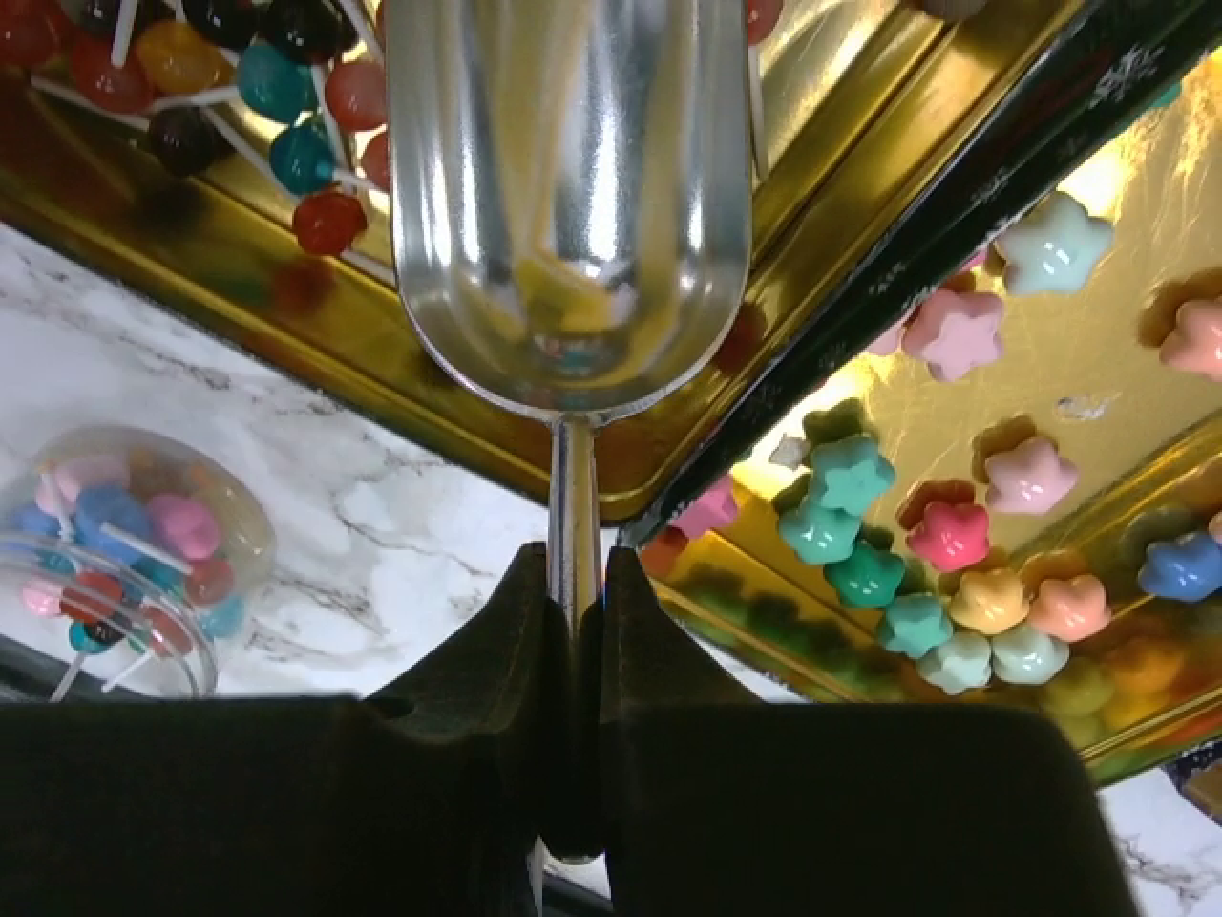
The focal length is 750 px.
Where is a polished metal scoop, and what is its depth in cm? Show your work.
Pixel: (569, 157)
Opposite edges: (410, 318), (736, 308)
Apparent size = sqrt((736 - 410)^2 + (318 - 308)^2) = 326 px
True size: about 5.5 cm
Distance from the camera = focal length * true size / apparent size = 750 * 5.5 / 326 = 12.7 cm
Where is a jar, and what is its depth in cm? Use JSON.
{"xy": [138, 549], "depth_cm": 20.8}
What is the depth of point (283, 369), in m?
0.15
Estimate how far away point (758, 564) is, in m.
0.24
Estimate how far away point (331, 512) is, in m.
0.24
